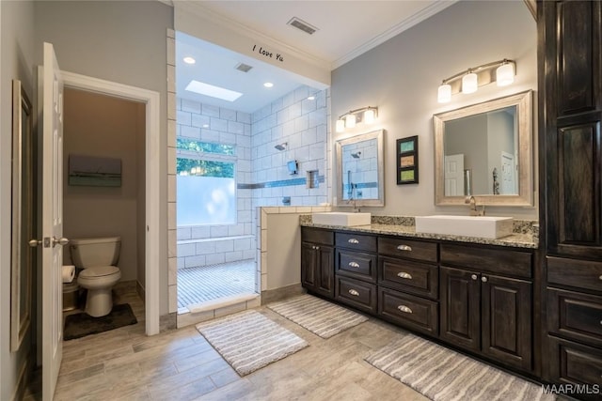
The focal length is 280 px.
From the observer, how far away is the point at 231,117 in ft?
17.7

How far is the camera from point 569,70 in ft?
5.02

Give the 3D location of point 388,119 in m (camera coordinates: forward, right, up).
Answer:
(3.06, 0.95, 0.89)

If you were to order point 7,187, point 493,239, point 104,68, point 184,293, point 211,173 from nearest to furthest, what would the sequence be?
point 7,187, point 493,239, point 104,68, point 184,293, point 211,173

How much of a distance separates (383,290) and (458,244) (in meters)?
0.80

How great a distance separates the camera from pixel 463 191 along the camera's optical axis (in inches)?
96.5

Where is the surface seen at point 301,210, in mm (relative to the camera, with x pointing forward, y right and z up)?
(3375, 6, -125)

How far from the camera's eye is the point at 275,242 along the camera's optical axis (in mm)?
3156

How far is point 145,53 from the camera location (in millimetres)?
2363

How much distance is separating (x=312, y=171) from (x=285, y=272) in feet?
5.15

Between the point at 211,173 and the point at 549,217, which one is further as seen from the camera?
the point at 211,173

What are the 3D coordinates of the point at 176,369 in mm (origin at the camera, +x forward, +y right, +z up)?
(1873, -836, -1135)

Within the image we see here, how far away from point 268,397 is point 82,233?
290 centimetres

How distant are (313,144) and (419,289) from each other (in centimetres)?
252

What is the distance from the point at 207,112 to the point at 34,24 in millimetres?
3201

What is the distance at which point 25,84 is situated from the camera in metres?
1.75

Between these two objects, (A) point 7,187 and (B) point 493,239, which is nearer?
(A) point 7,187

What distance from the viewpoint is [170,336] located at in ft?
7.67

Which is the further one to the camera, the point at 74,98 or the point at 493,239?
the point at 74,98

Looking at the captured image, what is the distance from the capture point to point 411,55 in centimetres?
284

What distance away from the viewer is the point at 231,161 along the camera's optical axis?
5520mm

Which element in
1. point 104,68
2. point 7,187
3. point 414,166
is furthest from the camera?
point 414,166

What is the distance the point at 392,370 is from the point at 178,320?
182 centimetres
